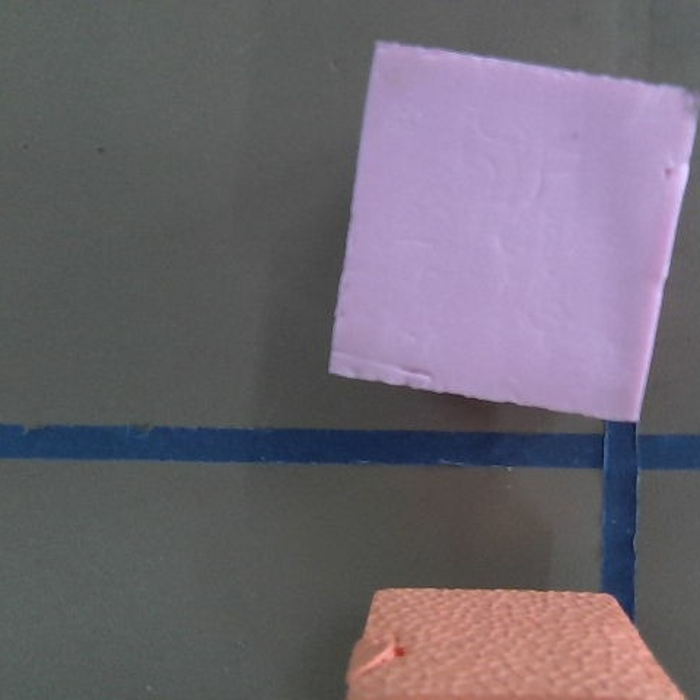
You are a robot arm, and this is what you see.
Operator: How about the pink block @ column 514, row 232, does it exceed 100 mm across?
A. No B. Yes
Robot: A. No
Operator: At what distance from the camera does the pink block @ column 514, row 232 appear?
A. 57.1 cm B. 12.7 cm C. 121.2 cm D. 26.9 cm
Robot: B. 12.7 cm
